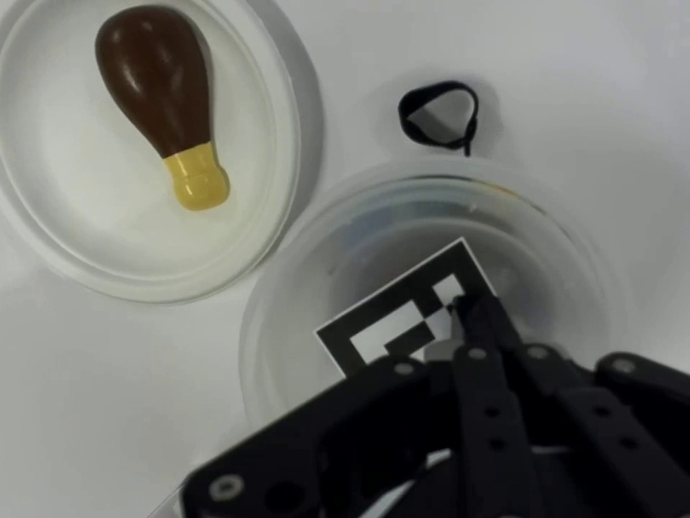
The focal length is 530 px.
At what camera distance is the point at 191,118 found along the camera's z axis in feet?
0.776

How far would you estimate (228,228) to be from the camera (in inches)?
9.88

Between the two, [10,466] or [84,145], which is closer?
[84,145]

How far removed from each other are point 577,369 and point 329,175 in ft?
0.484

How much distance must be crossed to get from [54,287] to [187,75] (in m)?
0.136

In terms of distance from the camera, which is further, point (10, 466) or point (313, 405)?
point (10, 466)

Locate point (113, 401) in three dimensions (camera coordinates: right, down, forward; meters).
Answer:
(-0.126, 0.078, 0.298)

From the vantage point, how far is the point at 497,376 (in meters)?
0.110

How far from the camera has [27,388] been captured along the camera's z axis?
30.7cm

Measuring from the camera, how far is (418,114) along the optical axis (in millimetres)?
223

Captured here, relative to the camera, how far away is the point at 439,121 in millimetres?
222

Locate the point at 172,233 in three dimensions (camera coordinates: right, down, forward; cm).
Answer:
(-8.2, -1.2, 25.7)

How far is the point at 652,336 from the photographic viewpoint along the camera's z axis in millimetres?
227

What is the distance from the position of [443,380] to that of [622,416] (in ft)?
0.135

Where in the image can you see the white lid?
(293, 288)

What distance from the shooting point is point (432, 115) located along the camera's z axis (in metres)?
0.222

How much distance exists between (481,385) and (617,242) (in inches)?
5.88

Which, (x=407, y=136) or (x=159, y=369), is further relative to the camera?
(x=159, y=369)
